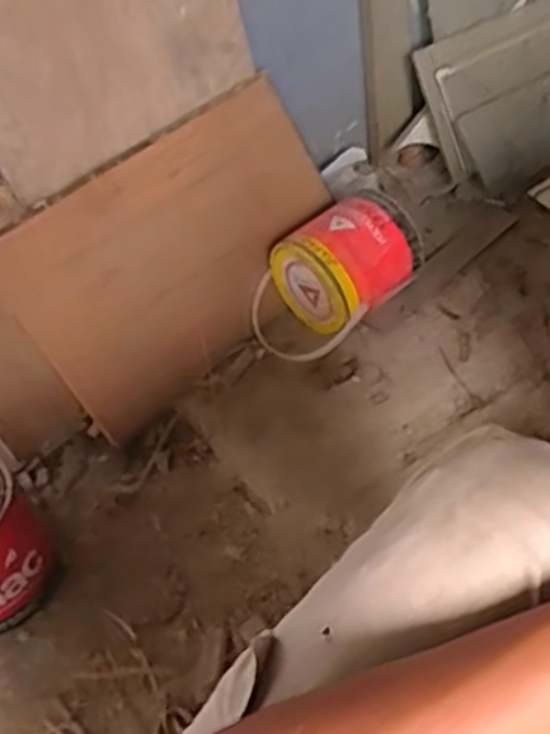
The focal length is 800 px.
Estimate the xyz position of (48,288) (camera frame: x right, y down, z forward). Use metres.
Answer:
(-0.262, -0.093, 0.978)

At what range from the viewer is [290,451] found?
1.007 metres

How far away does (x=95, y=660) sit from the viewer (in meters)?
0.869

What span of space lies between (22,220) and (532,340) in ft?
2.178

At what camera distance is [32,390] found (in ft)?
3.440

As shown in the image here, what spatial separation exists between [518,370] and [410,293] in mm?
197

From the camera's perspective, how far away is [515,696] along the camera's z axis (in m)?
0.326

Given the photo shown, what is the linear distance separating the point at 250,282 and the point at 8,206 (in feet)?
1.042

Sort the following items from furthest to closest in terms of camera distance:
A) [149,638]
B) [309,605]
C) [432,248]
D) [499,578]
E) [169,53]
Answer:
[432,248]
[169,53]
[149,638]
[309,605]
[499,578]

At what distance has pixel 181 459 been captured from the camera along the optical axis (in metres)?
1.050

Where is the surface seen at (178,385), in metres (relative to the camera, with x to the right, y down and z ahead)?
(-0.125, 0.024, 1.092)

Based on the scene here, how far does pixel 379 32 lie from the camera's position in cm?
122.9

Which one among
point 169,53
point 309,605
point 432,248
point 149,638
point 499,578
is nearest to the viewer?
point 499,578

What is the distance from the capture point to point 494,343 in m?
1.065

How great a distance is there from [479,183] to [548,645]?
1044 mm

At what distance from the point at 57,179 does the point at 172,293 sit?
19.2 cm

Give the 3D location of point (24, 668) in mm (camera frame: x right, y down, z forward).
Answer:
(-261, 319, 902)

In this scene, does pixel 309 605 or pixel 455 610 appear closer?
pixel 455 610

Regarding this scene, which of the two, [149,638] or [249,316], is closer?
[149,638]

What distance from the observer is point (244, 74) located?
1104mm

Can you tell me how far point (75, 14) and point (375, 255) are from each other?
45.4 centimetres

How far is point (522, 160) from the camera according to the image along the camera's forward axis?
1263 mm

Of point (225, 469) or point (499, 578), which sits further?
point (225, 469)
